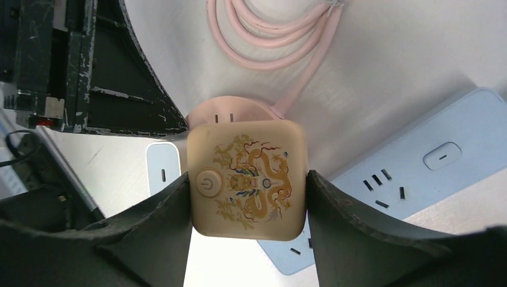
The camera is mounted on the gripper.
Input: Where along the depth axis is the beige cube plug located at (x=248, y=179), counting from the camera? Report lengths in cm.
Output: 11.4 cm
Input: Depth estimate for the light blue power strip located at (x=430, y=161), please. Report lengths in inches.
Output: 5.7 in
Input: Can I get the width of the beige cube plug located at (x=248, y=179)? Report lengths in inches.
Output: 2.1 in
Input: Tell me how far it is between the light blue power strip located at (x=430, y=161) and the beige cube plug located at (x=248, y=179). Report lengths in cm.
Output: 10.8 cm
